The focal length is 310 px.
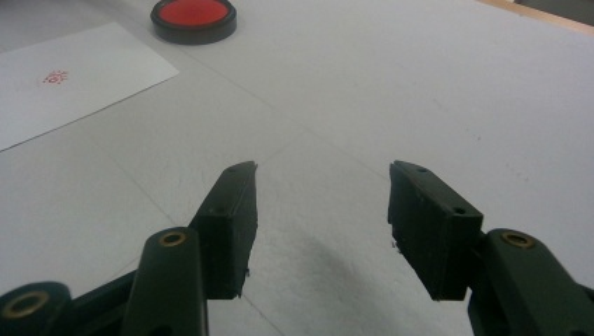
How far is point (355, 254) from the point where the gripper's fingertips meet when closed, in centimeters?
4.3

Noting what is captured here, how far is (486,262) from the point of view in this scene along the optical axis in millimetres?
64

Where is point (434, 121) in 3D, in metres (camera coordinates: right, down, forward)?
(0.090, -0.030, 0.197)

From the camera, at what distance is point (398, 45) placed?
25.9 cm

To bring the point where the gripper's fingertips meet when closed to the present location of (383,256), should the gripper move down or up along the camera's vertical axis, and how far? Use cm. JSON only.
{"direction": "down", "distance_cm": 3.3}

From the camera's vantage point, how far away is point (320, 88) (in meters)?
0.212

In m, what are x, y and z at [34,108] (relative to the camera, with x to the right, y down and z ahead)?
(-0.159, -0.036, 0.183)

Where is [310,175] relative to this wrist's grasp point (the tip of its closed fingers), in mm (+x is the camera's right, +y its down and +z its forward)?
(-1, -2, 50)

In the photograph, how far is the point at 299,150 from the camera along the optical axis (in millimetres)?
173

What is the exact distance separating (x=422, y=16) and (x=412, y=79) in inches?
4.62

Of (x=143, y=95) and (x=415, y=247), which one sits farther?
(x=143, y=95)

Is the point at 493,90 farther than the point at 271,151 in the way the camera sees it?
Yes

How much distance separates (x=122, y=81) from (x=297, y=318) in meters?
0.187

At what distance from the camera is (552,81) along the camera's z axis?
0.237m

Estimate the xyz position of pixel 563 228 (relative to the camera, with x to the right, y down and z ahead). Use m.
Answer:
(0.133, 0.030, 0.150)

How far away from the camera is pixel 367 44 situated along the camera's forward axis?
10.14 inches

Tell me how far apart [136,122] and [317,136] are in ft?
0.354

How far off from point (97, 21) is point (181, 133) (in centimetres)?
16.6

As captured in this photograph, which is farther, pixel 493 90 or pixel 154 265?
pixel 493 90

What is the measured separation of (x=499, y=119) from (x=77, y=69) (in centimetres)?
29.1

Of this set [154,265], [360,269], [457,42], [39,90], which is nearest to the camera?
[154,265]

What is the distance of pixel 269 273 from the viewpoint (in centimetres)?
12.8

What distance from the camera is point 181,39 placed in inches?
9.29

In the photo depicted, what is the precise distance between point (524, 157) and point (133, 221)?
8.55 inches

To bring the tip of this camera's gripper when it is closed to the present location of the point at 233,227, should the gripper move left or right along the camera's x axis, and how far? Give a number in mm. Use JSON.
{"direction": "left", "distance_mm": 23}

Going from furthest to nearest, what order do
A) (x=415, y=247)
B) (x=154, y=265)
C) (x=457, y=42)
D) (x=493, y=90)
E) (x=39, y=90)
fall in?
(x=457, y=42)
(x=493, y=90)
(x=39, y=90)
(x=415, y=247)
(x=154, y=265)

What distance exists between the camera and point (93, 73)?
0.686 ft
